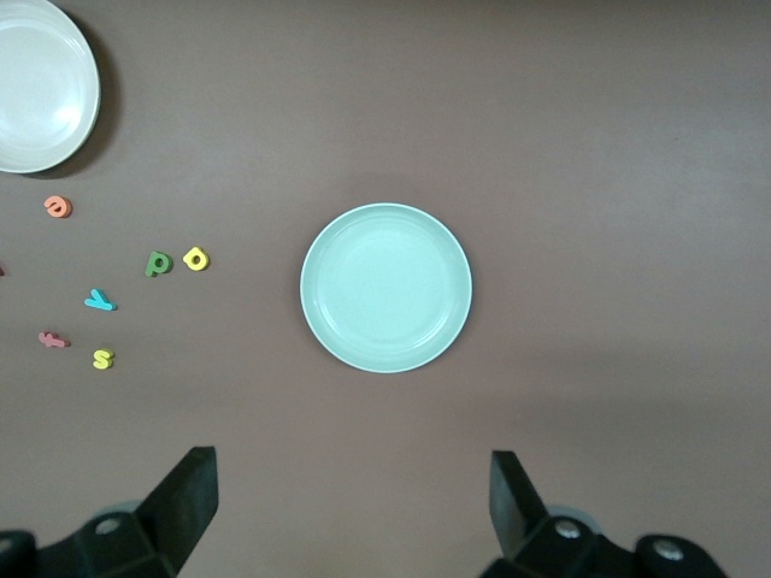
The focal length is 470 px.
Question: Hey, how wide's the mid-blue round plate?
Answer: approx. 198 millimetres

Question: How far off is the mid-blue round plate from whoever took this picture?
Answer: approx. 560 millimetres

